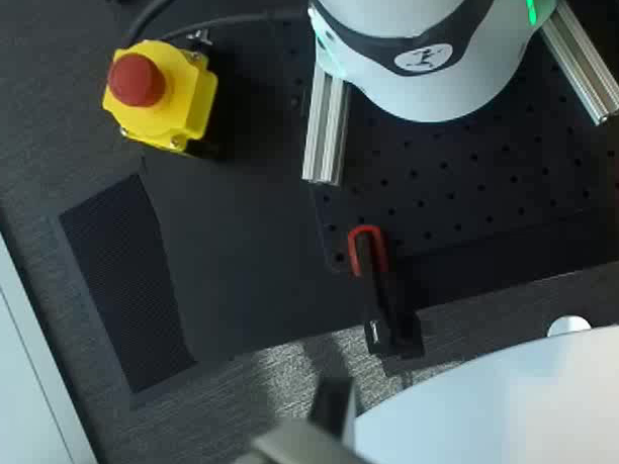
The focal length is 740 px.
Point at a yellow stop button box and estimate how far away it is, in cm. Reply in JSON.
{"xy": [170, 104], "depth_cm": 60.2}
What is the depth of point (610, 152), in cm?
57.9
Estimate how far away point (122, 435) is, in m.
1.54
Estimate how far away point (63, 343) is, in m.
1.56
